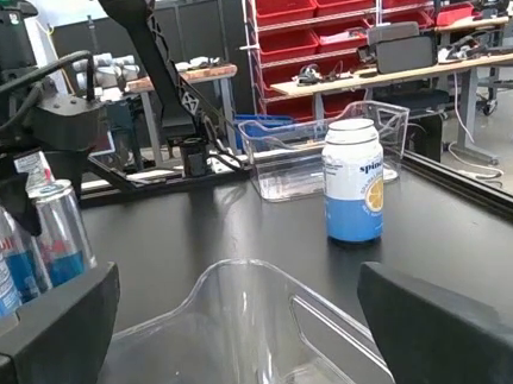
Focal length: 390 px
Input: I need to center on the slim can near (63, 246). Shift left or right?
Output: left
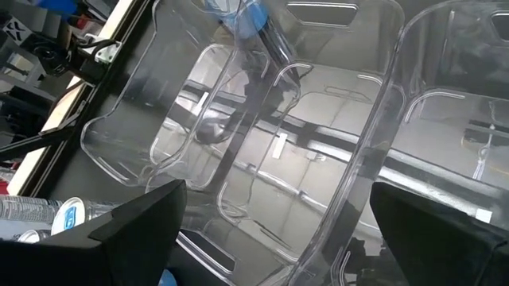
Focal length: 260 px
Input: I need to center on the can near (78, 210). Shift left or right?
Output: left
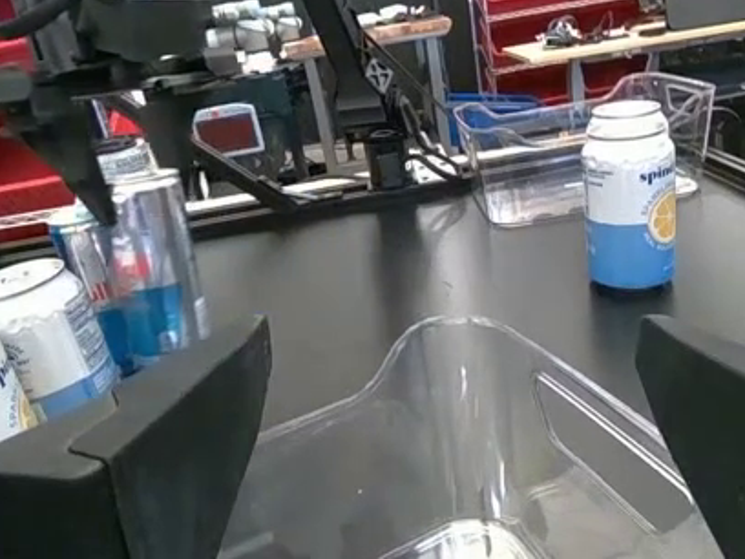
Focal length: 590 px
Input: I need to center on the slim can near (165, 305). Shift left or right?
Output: left
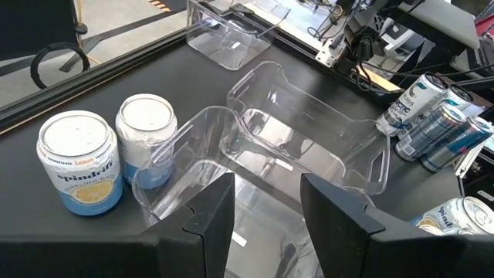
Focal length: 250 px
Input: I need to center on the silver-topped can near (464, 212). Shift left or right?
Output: right
